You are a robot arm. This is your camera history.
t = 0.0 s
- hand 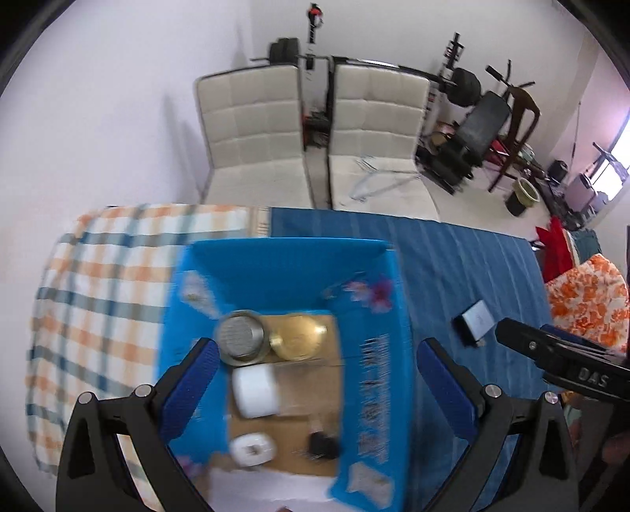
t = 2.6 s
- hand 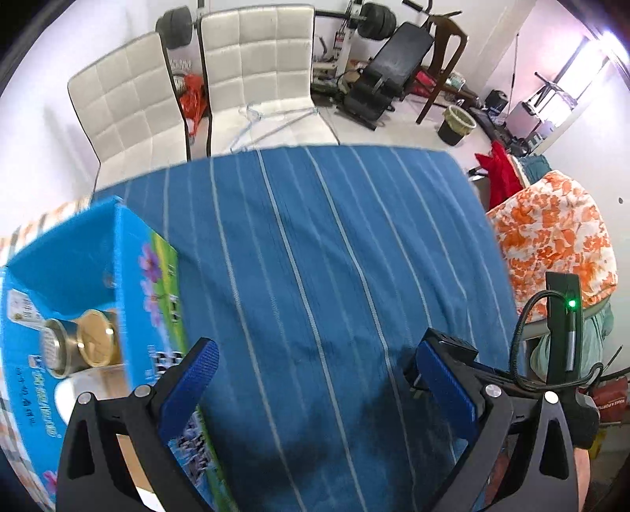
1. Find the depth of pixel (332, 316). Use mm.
about 245 millimetres
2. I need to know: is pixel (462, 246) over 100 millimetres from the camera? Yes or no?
yes
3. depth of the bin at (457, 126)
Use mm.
about 1294 millimetres
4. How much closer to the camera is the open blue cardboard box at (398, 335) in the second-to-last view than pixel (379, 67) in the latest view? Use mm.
861 millimetres
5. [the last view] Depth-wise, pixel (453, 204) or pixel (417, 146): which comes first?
pixel (453, 204)
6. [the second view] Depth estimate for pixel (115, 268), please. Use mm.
about 119 millimetres
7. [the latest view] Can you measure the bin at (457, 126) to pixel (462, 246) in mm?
about 1614 millimetres
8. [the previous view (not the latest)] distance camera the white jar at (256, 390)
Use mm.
about 238 millimetres
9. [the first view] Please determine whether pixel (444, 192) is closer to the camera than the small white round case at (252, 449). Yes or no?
no
